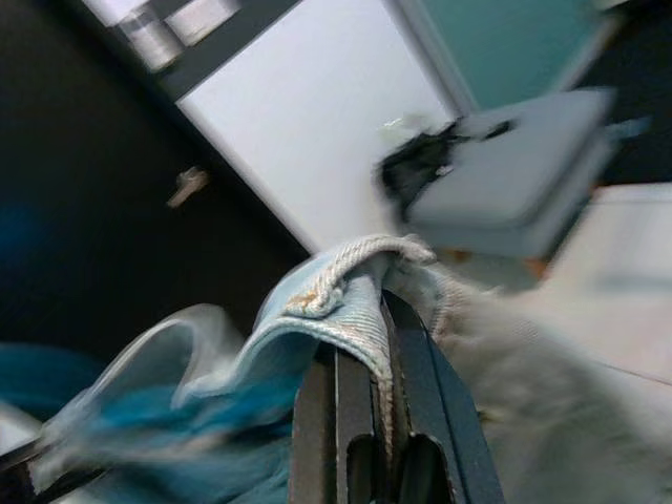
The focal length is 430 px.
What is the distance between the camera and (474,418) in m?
0.069

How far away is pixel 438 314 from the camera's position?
116 millimetres

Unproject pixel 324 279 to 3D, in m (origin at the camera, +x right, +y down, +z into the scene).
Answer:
(-0.002, 0.007, 0.089)

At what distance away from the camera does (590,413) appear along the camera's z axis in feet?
0.363

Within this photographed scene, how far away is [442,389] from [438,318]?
4.5 centimetres

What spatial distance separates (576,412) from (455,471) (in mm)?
69

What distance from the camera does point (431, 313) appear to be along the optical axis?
0.379 ft

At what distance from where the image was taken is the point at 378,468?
0.223 ft

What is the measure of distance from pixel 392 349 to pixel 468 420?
0.056ft

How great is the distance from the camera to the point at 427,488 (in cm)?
6.6

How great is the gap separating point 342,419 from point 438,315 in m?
0.056

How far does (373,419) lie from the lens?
0.068m

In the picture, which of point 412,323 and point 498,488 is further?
point 412,323

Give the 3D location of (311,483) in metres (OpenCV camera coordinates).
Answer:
(-0.004, 0.035, 0.062)

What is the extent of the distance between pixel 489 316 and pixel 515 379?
0.058 feet

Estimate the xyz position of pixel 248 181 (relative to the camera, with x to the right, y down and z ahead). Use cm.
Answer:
(-23.3, -17.1, 113.4)

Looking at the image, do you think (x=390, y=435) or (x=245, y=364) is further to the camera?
(x=245, y=364)

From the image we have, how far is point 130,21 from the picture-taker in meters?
1.000

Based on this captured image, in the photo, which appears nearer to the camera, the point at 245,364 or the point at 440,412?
the point at 440,412

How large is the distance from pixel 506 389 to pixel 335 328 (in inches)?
2.46

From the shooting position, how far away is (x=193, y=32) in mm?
1055
